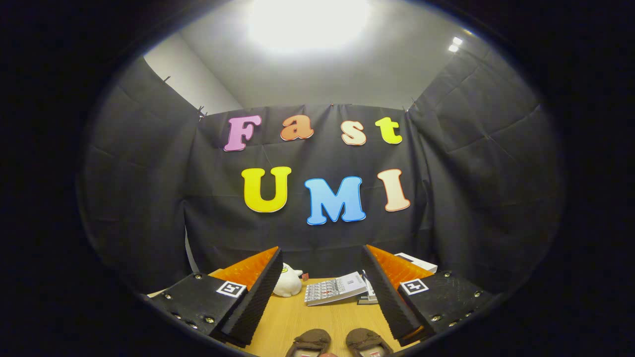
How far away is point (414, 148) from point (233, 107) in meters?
2.404

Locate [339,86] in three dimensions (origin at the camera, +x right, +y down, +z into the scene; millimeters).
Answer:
(235, -1585, 1871)

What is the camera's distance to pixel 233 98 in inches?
73.69

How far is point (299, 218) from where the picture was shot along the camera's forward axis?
0.915m

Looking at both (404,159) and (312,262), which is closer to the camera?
(312,262)

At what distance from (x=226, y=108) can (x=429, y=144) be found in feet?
7.942

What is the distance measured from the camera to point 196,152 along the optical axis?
3.020 feet

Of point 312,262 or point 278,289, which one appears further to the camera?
point 312,262

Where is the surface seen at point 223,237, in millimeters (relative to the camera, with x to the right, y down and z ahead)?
(-622, 383, 840)

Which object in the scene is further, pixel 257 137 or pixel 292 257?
pixel 257 137

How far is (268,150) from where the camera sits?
1004 millimetres

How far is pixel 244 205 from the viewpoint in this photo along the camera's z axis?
909 mm

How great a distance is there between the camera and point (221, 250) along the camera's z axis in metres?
0.816

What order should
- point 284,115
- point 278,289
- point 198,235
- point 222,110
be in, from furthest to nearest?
1. point 222,110
2. point 284,115
3. point 198,235
4. point 278,289

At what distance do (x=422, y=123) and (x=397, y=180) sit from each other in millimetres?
545

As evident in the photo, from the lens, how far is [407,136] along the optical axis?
103.4 cm

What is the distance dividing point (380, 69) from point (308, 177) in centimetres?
198.1

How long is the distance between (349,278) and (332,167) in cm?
70.8

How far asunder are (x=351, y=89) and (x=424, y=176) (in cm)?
182.0

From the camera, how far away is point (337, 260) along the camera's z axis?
0.848 meters

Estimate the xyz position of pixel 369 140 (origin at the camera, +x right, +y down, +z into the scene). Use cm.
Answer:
(32.2, -34.8, 103.3)

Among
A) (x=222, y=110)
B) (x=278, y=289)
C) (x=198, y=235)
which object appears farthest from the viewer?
(x=222, y=110)

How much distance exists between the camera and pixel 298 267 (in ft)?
2.735
